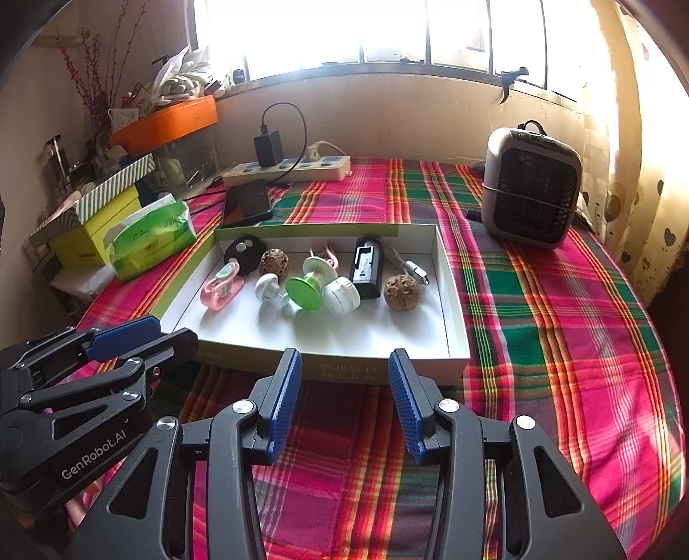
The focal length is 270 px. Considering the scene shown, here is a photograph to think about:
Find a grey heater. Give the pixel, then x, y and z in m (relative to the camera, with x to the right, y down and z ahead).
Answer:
(532, 190), at (0.203, -0.106, 0.215)

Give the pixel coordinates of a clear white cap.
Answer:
(341, 296)

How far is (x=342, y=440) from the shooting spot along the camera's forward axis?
0.14 metres

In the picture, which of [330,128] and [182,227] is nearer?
[182,227]

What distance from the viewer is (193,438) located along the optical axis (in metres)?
0.06

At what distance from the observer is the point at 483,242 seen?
271 mm

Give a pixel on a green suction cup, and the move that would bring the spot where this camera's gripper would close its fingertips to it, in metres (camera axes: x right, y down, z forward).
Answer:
(304,293), offset (-0.031, -0.033, 0.075)

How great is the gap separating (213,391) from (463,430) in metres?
0.17

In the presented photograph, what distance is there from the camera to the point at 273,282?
8.67 inches

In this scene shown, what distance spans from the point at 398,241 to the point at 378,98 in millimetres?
409

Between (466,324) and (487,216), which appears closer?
(466,324)

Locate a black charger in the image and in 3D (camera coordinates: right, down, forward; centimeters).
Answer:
[367,267], at (2.1, -1.8, 22.0)

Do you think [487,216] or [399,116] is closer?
[487,216]

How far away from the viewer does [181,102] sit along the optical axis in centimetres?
37.0

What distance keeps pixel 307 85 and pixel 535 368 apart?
632mm

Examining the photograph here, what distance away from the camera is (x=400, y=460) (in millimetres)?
129

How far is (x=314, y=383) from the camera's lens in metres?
0.17

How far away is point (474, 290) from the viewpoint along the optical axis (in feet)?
0.72

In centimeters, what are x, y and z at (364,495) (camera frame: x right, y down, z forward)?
(1.2, 11.5, 11.5)

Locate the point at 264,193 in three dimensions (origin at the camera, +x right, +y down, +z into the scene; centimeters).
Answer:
(-12.6, -15.5, 39.5)

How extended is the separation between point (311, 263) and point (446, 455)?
0.584 feet
